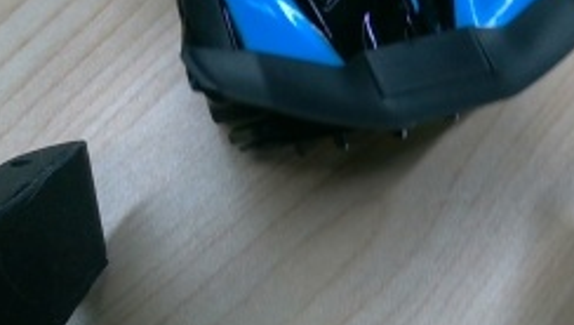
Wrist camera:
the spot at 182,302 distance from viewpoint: 9.4 centimeters.
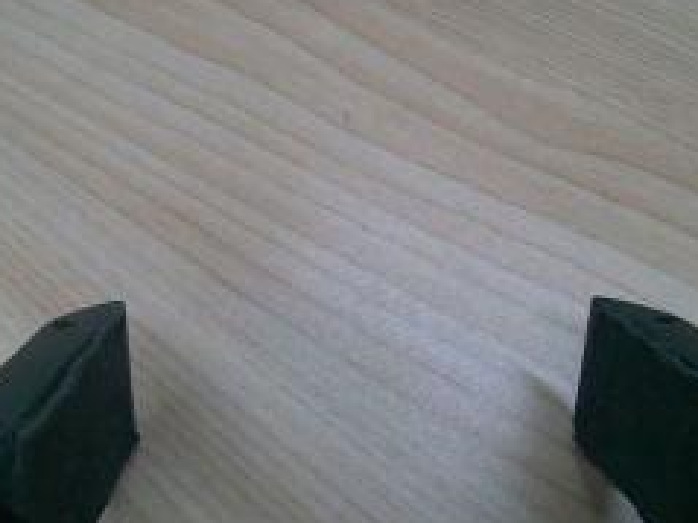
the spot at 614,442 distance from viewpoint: 8.5 centimeters.
